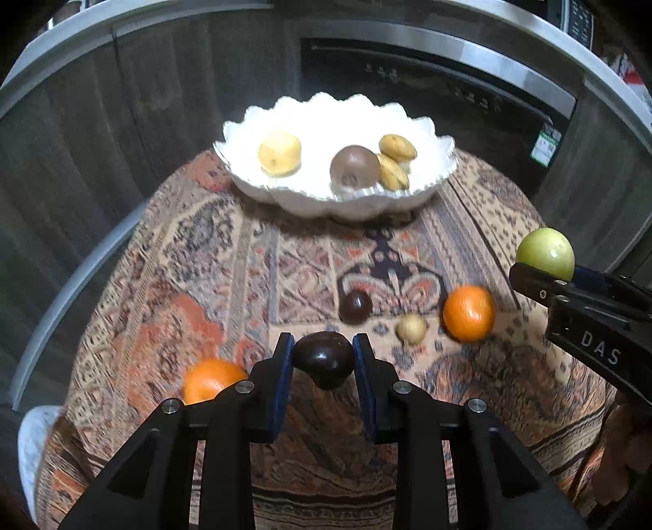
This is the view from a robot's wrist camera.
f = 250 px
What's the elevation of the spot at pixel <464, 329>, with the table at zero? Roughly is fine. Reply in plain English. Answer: Its height is 2 cm.
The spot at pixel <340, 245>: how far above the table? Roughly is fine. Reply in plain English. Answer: Its height is 0 cm.
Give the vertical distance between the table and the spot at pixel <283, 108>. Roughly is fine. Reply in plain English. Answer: Its height is 6 cm.
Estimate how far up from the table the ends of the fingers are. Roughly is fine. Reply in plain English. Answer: The drop is 5 cm.
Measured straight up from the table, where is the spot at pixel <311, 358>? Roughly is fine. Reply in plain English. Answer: Its height is 7 cm.
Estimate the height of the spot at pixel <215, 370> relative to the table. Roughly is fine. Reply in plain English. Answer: Its height is 4 cm.
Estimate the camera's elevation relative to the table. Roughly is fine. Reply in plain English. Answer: It's 18 cm up.
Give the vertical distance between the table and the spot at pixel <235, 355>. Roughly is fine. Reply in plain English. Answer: It's 0 cm up.
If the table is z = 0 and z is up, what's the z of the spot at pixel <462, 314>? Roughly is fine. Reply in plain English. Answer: Its height is 3 cm.
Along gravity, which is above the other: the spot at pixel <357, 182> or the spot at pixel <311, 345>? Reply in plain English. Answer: The spot at pixel <311, 345> is higher.
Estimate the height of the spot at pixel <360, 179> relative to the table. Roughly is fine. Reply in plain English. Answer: Its height is 4 cm.
